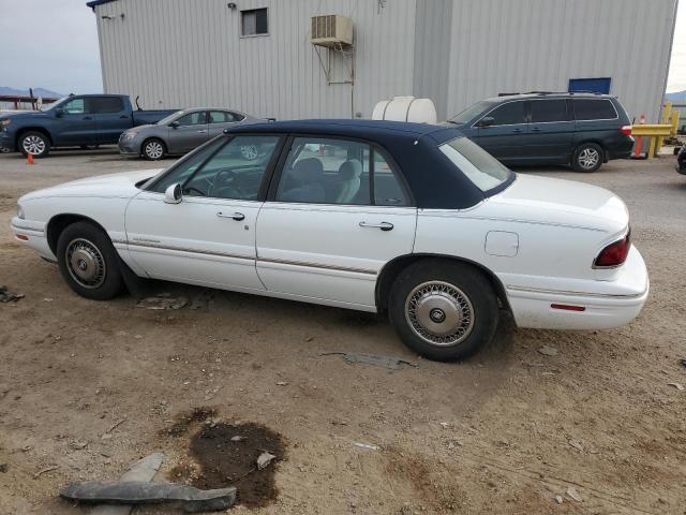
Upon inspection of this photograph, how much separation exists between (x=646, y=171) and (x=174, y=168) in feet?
39.1

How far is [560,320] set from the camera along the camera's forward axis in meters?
3.19

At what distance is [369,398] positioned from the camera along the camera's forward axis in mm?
3158

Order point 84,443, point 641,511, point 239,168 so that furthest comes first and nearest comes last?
point 239,168, point 84,443, point 641,511

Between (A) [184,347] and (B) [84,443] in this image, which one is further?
(A) [184,347]

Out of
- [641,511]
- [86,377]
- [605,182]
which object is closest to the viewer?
[641,511]

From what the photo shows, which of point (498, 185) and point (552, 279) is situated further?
point (498, 185)

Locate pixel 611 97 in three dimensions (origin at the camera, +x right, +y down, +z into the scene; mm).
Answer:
(5742, -3427, 11797)

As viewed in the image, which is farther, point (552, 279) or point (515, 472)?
point (552, 279)

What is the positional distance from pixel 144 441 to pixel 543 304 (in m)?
2.29

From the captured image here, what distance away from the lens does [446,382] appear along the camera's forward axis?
3320 mm

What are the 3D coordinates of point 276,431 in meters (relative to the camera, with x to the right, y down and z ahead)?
(-0.35, 0.90, 2.85)

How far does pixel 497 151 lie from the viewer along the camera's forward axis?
1159 centimetres

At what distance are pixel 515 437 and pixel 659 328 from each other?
76.0 inches

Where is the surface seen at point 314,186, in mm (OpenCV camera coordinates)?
(-191, -479, 3709)

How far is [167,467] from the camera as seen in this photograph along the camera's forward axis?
257 centimetres

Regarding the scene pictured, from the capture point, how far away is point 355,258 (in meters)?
3.48

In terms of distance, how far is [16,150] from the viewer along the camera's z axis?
15883 mm

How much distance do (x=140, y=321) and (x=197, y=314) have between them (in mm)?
418

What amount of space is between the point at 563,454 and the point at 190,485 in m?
1.77

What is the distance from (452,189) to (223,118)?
13.4 metres

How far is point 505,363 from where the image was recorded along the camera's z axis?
3.56 m

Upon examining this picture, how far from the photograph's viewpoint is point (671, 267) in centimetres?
542
